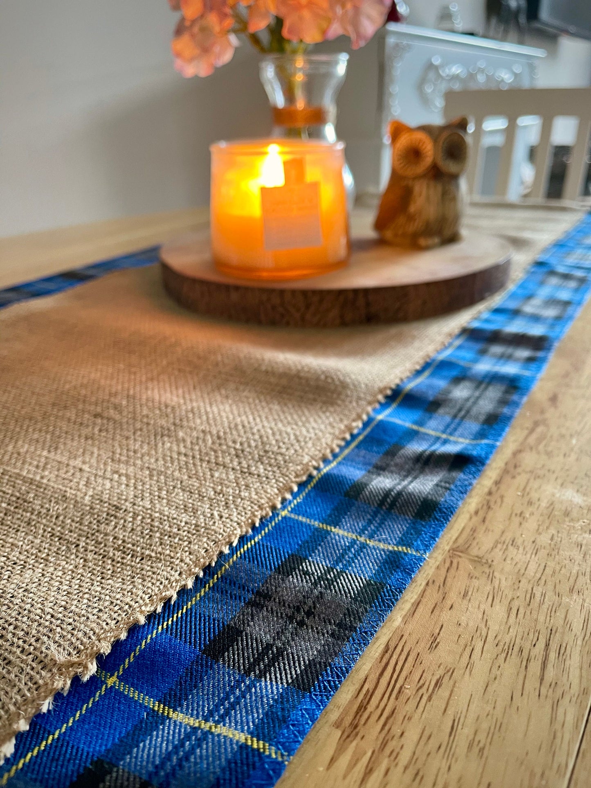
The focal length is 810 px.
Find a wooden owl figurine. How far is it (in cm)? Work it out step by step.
Position in the image: (424, 185)
Edge pixels: (411, 245), (437, 127)
Size in the image = sqrt((437 - 411)^2 + (245 - 127)^2) = 121 px
Physical size: about 9.5 cm
Depth = focal length * physical size / size in the image = 810 * 9.5 / 121 = 63.6 cm
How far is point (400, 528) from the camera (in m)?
0.39
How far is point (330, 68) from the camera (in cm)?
64.3
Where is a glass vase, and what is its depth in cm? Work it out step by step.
Position in the image: (306, 99)
Edge pixels: (284, 53), (351, 208)
Size in the image = sqrt((351 - 284)^2 + (208 - 53)^2) = 169 px
Physical size: about 13.6 cm
Depth = focal length * physical size / size in the image = 810 * 13.6 / 169 = 65.2 cm
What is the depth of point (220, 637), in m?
0.35
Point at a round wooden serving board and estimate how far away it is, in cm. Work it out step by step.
Position in the image: (347, 286)
Edge pixels: (167, 288), (507, 277)
Size in the image = sqrt((507 - 167)^2 + (288 - 277)^2) = 340 px
Physical size: about 24.7 cm
Depth = focal length * physical size / size in the image = 810 * 24.7 / 340 = 58.8 cm
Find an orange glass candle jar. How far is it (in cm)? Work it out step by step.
Position in the image: (278, 209)
Edge pixels: (256, 141), (300, 277)
Size in the image = sqrt((300 - 256)^2 + (277 - 141)^2) = 143 px
Physical size: about 10.1 cm
Depth = focal length * physical size / size in the image = 810 * 10.1 / 143 = 57.2 cm
